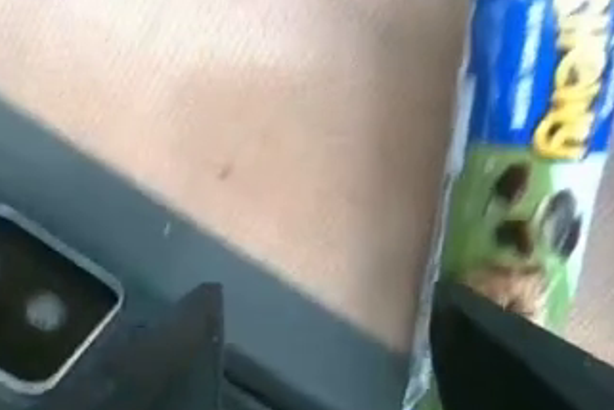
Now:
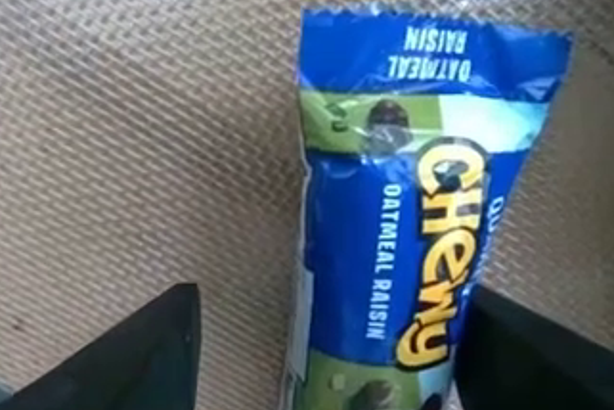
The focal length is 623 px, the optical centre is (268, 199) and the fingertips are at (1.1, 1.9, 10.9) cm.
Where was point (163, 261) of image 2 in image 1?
[345, 113]
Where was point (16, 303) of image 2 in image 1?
[223, 155]
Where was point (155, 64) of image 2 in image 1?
out of view
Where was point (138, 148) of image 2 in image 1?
[331, 20]
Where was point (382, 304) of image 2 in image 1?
[525, 100]
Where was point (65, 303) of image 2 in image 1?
[263, 154]
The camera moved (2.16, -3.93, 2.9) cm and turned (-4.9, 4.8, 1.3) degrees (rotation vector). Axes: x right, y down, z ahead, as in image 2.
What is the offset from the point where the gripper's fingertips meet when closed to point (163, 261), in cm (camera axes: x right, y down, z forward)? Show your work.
Same point in image 1: (345, 113)
Lens distortion: small
With the camera's turn undone = (345, 113) rotated by (4.9, -4.8, -1.3) degrees = (291, 58)
Disparity in y = 58 - 261 = -203 px
Pixels from centre = 58 - 199 = -141 px
Depth = (focal length × move down - pixels from centre × move ahead) / disparity = (623 × (-3.93) - (-141) × 2.9) / (-203) = (-2448.39 - (-408.9)) / (-203) = -2039.49 / (-203) = 10.0 cm
Right of the camera = (x - centre x) × depth / focal length = (163 - 268) × 10.0 / 623 = -1.7 cm
Down from the camera = (y - centre y) × depth / focal length = (261 - 199) × 10.0 / 623 = 1.0 cm
Offset = (right, down, depth) - fingertips = (-1.7, 1.0, 10.0) - (1.1, 1.9, 10.9) = (-2.8, -0.9, -0.9) cm
Between the fingers? maybe
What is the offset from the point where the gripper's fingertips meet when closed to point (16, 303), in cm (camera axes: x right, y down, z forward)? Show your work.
Same point in image 1: (223, 155)
Lens distortion: small
With the camera's turn undone = (223, 155) rotated by (4.9, -4.8, -1.3) degrees = (168, 102)
Disparity in y = 102 - 303 = -201 px
Pixels from centre = 102 - 199 = -97 px
Depth = (focal length × move down - pixels from centre × move ahead) / disparity = (623 × (-3.93) - (-97) × 2.9) / (-201) = (-2448.39 - (-281.3)) / (-201) = -2167.09 / (-201) = 10.8 cm
Right of the camera = (x - centre x) × depth / focal length = (16 - 268) × 10.8 / 623 = -4.4 cm
Down from the camera = (y - centre y) × depth / focal length = (303 - 199) × 10.8 / 623 = 1.8 cm
Offset = (right, down, depth) - fingertips = (-4.4, 1.8, 10.8) - (1.1, 1.9, 10.9) = (-5.5, -0.1, -0.1) cm
Between the fingers? no
